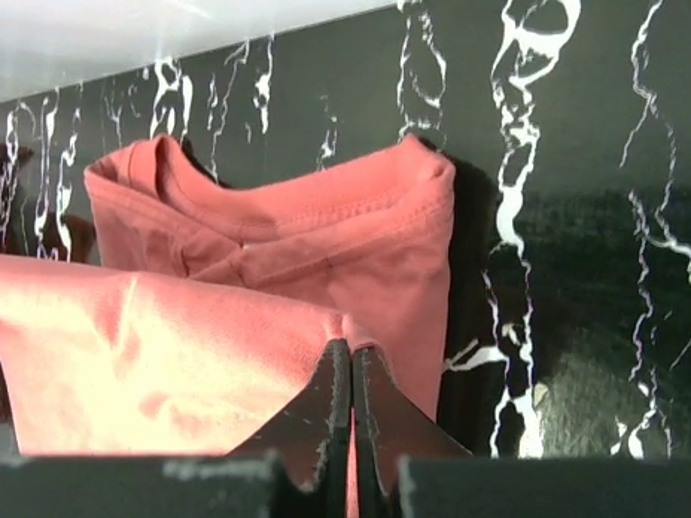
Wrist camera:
the surface at x=450, y=360 depth (from camera) - 0.208 metres
the surface at x=322, y=424 depth (from camera) - 0.091 metres
the surface at x=289, y=256 distance from viewpoint - 0.240 metres
the surface at x=518, y=292 camera distance - 0.191 metres
the surface at x=133, y=170 z distance from camera - 0.322 metres
farther from camera (the surface at x=176, y=186 vs the surface at x=292, y=435) - the surface at x=176, y=186
estimated 3D distance, the surface at x=176, y=186 to the surface at x=322, y=424 - 0.241 metres
